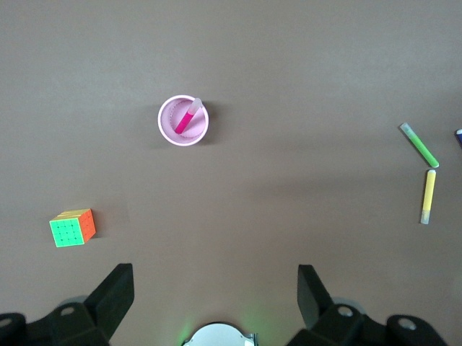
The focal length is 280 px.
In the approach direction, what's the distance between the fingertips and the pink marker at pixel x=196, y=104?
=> Around 13.3 inches forward.
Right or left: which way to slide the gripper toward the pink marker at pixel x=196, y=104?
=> My answer: left.
